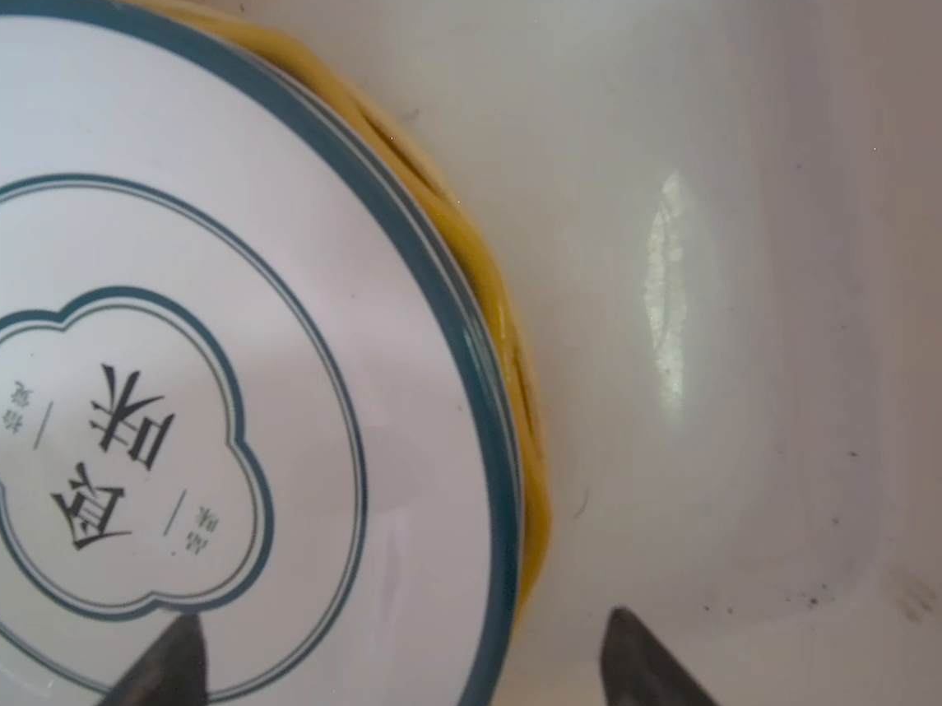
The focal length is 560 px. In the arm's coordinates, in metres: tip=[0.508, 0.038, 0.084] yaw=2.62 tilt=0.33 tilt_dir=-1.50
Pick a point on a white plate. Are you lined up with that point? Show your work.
White plate: pixel (102, 374)
Going straight down, the gripper lands at: (409, 582)
Error right in the picture ≈ -0.070 m
Error up in the picture ≈ 0.035 m
Picture right, in the arm's axes = (cos(yaw), sin(yaw)) = (cos(2.62), sin(2.62)) = (-0.867, 0.498)
Picture up, in the arm's axes = (-sin(yaw), cos(yaw)) = (-0.498, -0.867)
Move = error right × picture right + error up × picture up = -0.070 × (-0.867, 0.498) + 0.035 × (-0.498, -0.867) = (0.043, -0.065) m
Target = tip + move = (0.508, 0.038) + (0.043, -0.065) = (0.551, -0.027) m
Length of the move = √(0.043² + (-0.065)²) = 0.078 m
Lined up (within 0.02 m)? 0.078 ≥ 0.02, so no
